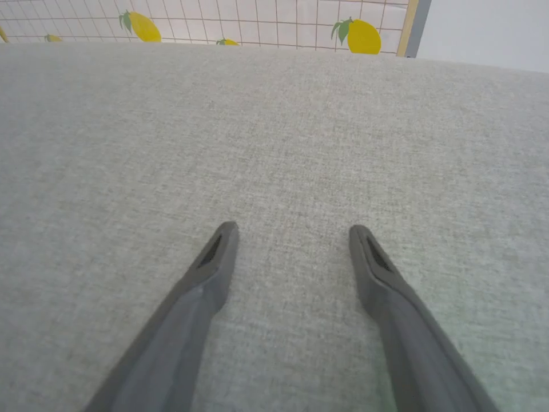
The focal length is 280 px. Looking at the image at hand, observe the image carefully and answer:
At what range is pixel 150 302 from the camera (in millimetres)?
93

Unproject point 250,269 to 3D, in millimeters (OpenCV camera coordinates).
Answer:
(-8, 22, 98)

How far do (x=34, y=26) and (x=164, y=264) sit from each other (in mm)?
1194

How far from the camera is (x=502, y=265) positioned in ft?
0.313

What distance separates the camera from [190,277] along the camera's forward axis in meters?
0.081

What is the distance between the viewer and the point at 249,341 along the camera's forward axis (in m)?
0.084

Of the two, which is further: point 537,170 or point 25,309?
point 537,170

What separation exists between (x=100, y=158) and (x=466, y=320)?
16.8 cm

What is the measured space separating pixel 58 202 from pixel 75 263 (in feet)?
0.122

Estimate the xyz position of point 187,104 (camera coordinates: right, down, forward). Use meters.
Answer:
(-0.053, -0.062, 0.174)

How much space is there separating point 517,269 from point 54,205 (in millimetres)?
185

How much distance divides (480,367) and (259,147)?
0.119 meters

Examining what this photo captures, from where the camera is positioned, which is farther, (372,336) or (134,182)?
(134,182)

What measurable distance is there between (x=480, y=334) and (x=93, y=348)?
11.7 centimetres

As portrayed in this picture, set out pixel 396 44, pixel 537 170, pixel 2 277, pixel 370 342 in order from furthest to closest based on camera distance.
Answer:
1. pixel 396 44
2. pixel 537 170
3. pixel 2 277
4. pixel 370 342

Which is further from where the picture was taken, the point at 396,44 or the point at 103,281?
the point at 396,44

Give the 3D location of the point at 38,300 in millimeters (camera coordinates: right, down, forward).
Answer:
(-81, 32, 97)

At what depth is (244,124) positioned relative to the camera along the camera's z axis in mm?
156

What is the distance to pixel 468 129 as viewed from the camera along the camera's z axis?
0.489 ft

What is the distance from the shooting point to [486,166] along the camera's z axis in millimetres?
129

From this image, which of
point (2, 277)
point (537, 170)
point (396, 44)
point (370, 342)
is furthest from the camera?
point (396, 44)

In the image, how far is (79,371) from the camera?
8.2 centimetres

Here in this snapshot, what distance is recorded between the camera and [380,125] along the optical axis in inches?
6.03
